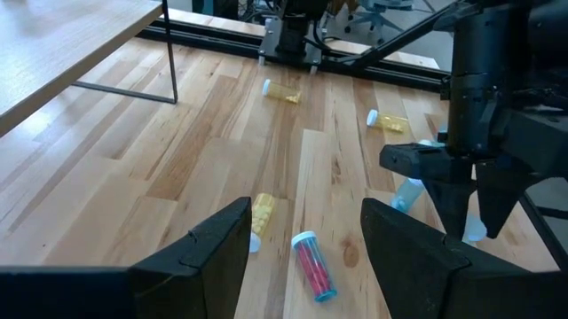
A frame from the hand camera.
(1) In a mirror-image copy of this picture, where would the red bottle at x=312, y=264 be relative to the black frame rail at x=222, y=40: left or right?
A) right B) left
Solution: B) left
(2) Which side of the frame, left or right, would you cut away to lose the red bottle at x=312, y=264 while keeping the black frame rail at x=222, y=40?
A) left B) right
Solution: B) right
